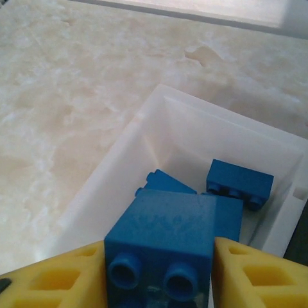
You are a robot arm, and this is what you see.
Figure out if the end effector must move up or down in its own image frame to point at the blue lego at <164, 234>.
up
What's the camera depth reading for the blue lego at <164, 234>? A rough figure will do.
approx. 8 centimetres
